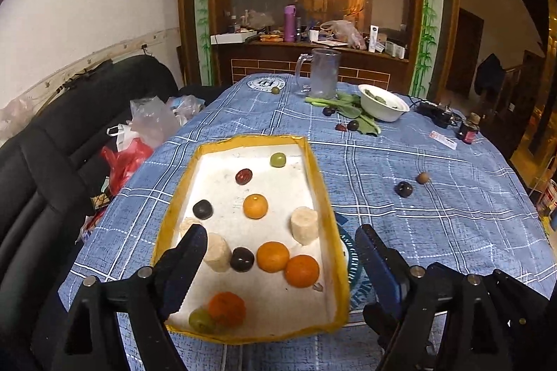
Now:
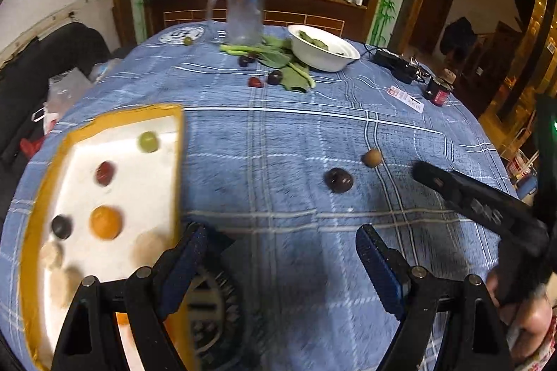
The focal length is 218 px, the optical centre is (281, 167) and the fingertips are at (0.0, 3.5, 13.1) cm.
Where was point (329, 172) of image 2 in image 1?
[398, 185]
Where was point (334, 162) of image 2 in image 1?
[399, 180]
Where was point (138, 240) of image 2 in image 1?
[288, 219]
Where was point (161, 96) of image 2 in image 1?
[277, 131]
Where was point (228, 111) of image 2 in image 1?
[331, 146]
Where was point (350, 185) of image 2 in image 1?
[410, 193]
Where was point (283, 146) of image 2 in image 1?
[368, 169]
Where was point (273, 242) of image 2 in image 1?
[371, 220]
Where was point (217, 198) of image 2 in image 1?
[334, 196]
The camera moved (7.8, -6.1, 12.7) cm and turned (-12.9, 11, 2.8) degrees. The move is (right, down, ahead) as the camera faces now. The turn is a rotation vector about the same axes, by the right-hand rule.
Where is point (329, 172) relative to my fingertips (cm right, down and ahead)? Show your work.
Same point in image 1: (398, 185)
Lens distortion: large, but it has little effect on this depth
With the camera's turn undone = (398, 185) rotated by (12.9, -11, -2.8) degrees = (349, 132)
Shift in y = 132 − 172 = -40 px
Pixels from centre = 132 − 167 = -35 px
Depth = (focal length × move down − pixels from centre × move ahead) / shift = (218 × (-6.1) − (-35) × 12.7) / (-40) = (-1329.8 − (-444.5)) / (-40) = -885.3 / (-40) = 22.1 cm
Right of the camera = (x − centre x) × depth / focal length = (329 − 281) × 22.1 / 218 = 4.9 cm
Down from the camera = (y − centre y) × depth / focal length = (172 − 167) × 22.1 / 218 = 0.5 cm
From the fingertips = (right, down, depth) − fingertips = (4.9, 0.5, 22.1) − (0.0, 3.5, 13.1) = (4.9, -3.0, 9.0) cm
Between the fingers? no
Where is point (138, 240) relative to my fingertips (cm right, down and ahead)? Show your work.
Same point in image 1: (288, 219)
Lens distortion: too large to triangulate
Estimated depth ≈ 13.1 cm
Right of the camera ≈ -10.7 cm
Down from the camera ≈ 5.5 cm
From the fingertips = (right, down, depth) − fingertips = (-10.7, 5.5, 13.1) − (0.0, 3.5, 13.1) = (-10.7, 2.0, 0.0) cm
Between the fingers? no
